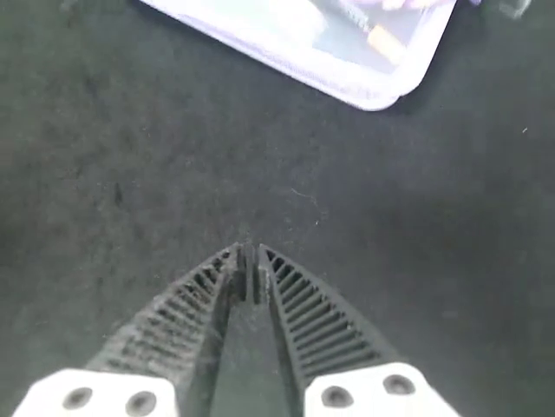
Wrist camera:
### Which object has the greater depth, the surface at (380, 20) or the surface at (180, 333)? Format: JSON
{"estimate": "surface at (380, 20)"}

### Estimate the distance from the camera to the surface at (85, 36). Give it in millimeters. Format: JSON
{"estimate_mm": 252}

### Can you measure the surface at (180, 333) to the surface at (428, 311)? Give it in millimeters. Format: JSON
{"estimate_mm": 173}

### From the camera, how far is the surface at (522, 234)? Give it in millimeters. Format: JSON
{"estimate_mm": 232}

